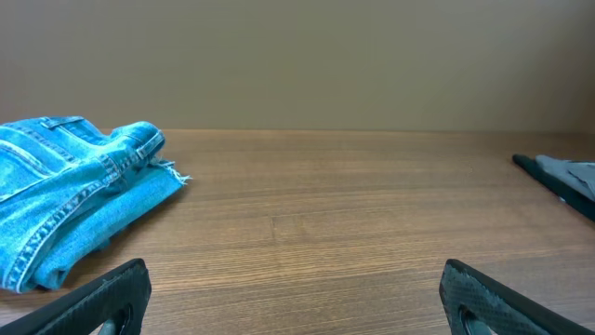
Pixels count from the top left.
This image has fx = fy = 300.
Measured sideways from the fingers, the position of the jeans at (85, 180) is 0.22 m left.
Measured along the approach axis, the fingertips are short of the jeans by 0.20 m.
